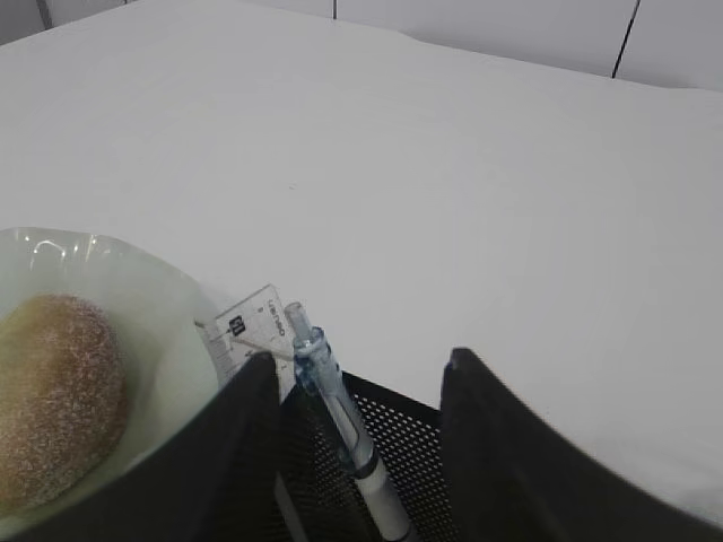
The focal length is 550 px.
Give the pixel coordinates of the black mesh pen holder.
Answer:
[409, 445]

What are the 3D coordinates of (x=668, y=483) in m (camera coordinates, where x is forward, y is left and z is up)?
(0.273, -0.149, -0.115)

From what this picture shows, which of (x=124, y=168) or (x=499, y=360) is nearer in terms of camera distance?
(x=499, y=360)

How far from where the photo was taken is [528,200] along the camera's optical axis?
468mm

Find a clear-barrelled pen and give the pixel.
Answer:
(340,424)

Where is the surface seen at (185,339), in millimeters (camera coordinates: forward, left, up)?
(265, 85, -43)

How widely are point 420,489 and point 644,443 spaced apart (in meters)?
0.16

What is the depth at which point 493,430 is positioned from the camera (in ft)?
0.28

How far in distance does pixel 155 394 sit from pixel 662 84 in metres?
0.69

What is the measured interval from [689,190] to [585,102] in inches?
7.25

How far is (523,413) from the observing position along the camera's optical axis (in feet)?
0.29

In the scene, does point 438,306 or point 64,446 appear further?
point 438,306

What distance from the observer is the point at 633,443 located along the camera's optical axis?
290 mm

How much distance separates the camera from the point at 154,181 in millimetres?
467

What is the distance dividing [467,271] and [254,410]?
0.31 m

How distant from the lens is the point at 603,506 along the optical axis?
2.57 inches

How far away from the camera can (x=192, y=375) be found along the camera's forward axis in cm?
25.4

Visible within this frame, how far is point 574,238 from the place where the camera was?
42.9 cm

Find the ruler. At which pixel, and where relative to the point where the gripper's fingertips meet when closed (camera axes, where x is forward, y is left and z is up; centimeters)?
(252, 326), offset (4.5, 3.2, 0.2)

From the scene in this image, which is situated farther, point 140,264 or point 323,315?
point 323,315
